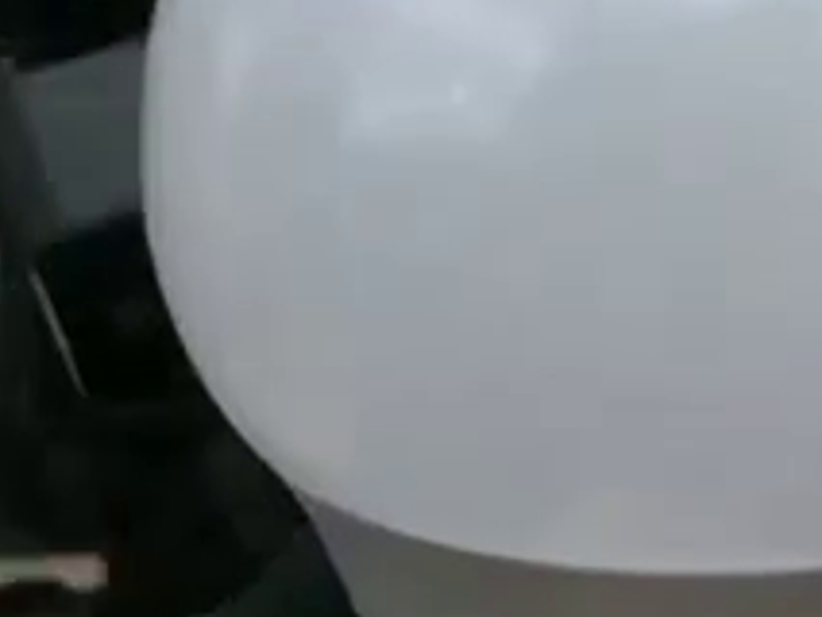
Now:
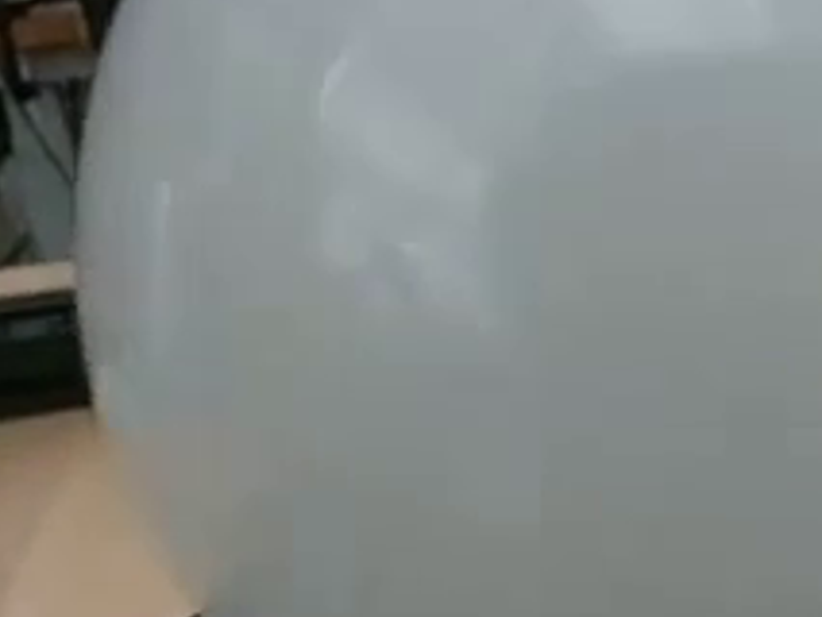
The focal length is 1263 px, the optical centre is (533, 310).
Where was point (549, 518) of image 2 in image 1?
out of view
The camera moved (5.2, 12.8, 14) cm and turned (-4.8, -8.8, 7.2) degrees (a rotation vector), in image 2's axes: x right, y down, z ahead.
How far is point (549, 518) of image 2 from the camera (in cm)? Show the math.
In image 1: out of view, so can't triangulate
Depth: about 5.7 cm
